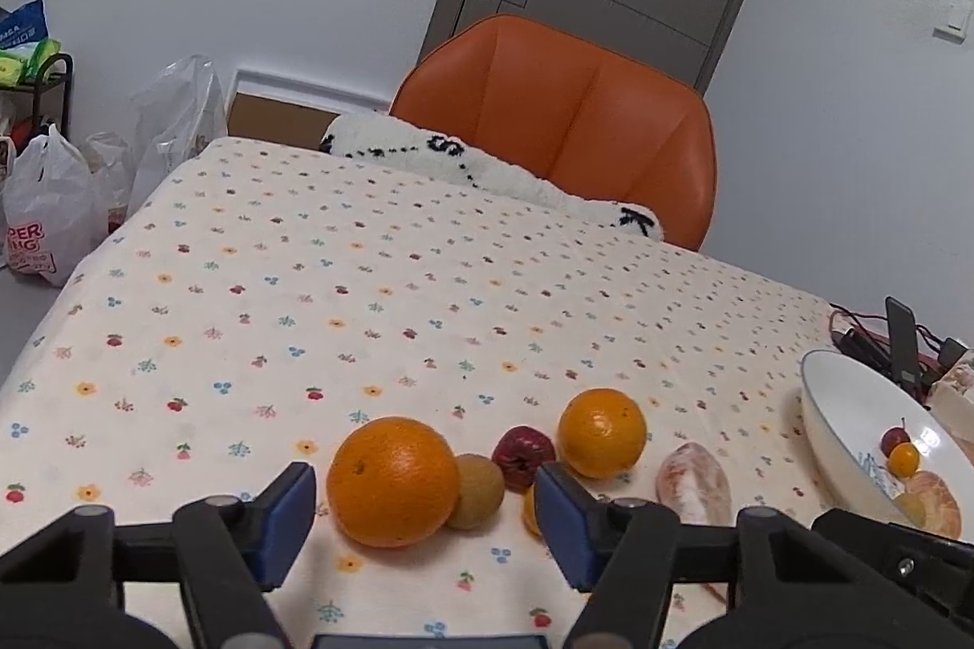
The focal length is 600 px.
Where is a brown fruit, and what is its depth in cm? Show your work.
Pixel: (480, 497)
Edge pixels: (472, 529), (482, 456)
Size in pixels = sqrt((482 - 472)^2 + (529 - 456)^2) = 74 px
Real size: about 2.6 cm
Depth = focal length * real size / size in pixels = 600 * 2.6 / 74 = 21.1 cm
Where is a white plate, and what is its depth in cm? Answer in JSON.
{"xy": [850, 403], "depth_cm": 36.3}
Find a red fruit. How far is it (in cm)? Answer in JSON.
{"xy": [521, 450], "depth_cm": 22.3}
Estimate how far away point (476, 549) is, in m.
0.20
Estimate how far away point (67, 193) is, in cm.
116.3
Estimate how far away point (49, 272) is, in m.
1.24
